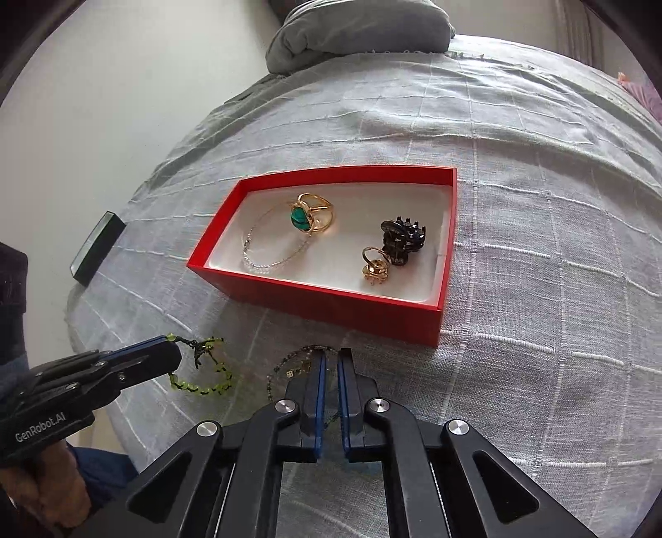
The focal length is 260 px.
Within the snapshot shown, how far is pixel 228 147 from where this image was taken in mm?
411

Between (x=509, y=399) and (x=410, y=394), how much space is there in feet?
0.202

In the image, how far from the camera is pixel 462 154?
20.5 centimetres

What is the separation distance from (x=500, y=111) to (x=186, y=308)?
0.461 metres

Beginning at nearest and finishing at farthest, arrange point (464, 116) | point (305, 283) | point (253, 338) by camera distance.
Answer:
1. point (305, 283)
2. point (253, 338)
3. point (464, 116)

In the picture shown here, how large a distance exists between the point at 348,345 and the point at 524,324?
0.115m

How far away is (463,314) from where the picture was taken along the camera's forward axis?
0.475 feet

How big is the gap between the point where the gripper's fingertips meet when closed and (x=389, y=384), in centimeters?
4.0

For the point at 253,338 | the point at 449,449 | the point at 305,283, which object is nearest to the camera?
the point at 449,449

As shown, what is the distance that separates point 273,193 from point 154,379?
0.222 m

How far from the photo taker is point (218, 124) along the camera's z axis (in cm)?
49.4

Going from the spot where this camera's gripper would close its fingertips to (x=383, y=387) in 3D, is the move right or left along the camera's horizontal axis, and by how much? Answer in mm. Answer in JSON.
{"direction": "right", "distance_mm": 29}

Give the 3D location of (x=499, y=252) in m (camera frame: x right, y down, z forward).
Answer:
(0.119, -0.028, 0.153)

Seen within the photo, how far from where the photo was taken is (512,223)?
0.158 m

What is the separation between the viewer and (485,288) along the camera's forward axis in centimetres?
14.6

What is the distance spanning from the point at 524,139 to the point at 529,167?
0.129 feet

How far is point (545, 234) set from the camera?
0.471 ft

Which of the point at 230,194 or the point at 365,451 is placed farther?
the point at 230,194

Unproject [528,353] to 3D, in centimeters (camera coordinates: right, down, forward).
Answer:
(11.7, 3.7, 11.7)

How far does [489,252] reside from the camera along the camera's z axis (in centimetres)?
15.6

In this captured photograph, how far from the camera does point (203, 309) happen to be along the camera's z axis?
0.224 metres

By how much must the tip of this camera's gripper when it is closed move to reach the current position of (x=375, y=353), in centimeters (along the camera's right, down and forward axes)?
(2.6, 0.2, 2.4)

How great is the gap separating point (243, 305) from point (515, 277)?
8.31 inches

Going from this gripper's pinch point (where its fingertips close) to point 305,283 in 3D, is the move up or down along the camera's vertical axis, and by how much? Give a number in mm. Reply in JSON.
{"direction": "up", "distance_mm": 41}

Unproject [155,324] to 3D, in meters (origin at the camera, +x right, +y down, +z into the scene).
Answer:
(-0.207, 0.039, 0.245)

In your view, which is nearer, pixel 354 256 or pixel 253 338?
pixel 354 256

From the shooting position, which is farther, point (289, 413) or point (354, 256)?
point (354, 256)
